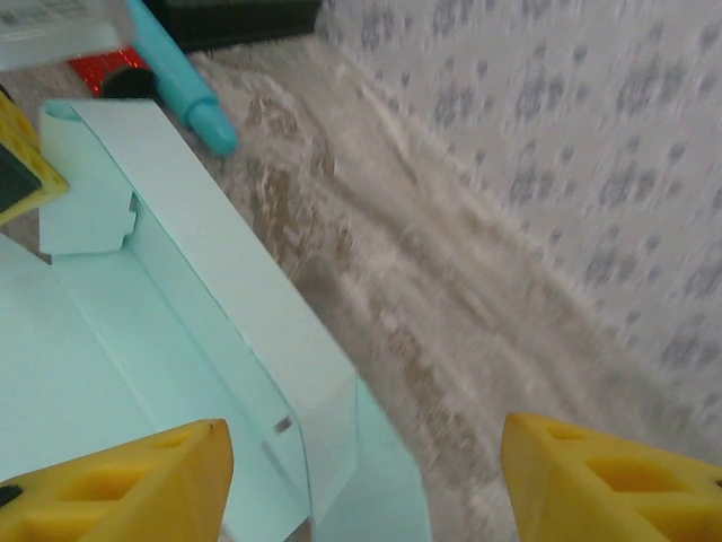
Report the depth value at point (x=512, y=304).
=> 0.400 meters
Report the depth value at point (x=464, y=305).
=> 0.369 meters
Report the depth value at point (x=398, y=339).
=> 0.320 meters
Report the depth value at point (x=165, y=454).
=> 0.074 meters
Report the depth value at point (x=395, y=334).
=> 0.321 meters
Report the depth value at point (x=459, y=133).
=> 0.467 meters
